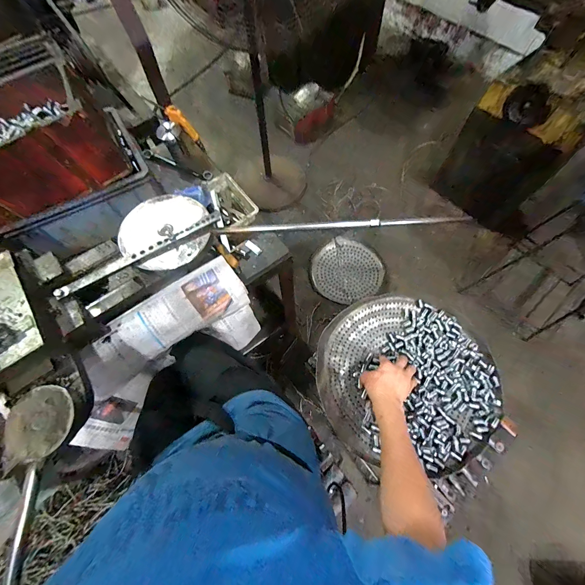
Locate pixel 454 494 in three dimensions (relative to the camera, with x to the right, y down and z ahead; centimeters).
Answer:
(32.3, 40.3, 55.4)

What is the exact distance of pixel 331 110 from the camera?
1.967 metres

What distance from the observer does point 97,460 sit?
101.8 centimetres

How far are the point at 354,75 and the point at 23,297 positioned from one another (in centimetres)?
263.0

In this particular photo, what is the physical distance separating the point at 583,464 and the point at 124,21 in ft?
7.366

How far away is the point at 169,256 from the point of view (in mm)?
558

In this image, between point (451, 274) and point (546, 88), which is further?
point (451, 274)

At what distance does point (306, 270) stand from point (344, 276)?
0.213 meters

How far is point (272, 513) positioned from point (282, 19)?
2.669 metres

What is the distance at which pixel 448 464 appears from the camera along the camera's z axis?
546mm

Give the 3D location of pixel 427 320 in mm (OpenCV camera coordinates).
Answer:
(329, 68, 676)

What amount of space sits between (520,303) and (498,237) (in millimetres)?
365

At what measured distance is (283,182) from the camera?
198.7cm

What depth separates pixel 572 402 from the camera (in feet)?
4.403

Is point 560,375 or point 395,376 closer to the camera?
point 395,376

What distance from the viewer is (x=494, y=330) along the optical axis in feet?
4.768

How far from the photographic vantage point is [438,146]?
1.816 metres

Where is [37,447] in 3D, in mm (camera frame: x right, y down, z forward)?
(-368, 224, 401)

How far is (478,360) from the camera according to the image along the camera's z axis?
629 mm

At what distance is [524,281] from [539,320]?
9.45 inches

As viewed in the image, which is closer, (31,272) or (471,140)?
(31,272)

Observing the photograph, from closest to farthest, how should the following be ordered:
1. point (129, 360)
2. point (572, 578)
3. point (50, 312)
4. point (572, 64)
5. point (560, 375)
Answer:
point (50, 312)
point (129, 360)
point (572, 578)
point (572, 64)
point (560, 375)

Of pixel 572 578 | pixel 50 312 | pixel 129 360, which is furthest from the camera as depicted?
pixel 572 578
